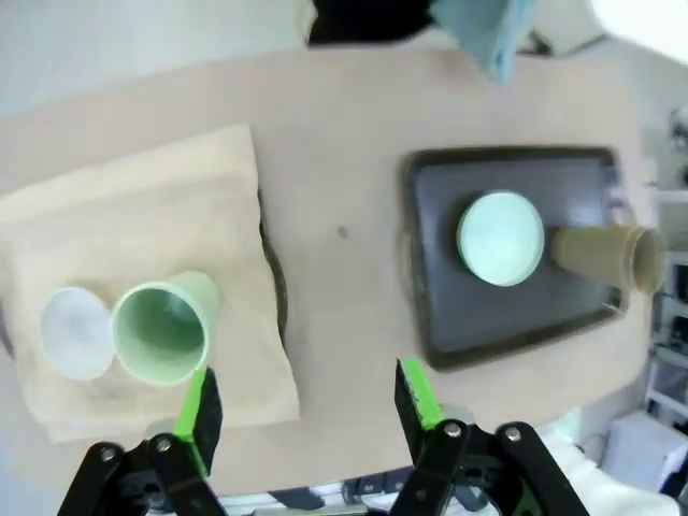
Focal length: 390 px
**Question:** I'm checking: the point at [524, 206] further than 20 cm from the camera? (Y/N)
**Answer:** Y

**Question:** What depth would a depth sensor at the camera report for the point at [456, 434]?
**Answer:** 9.9 cm

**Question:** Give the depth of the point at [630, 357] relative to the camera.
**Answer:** 58.9 cm

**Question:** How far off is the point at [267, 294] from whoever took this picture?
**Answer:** 45.8 cm

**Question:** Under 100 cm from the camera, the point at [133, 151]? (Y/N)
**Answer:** Y

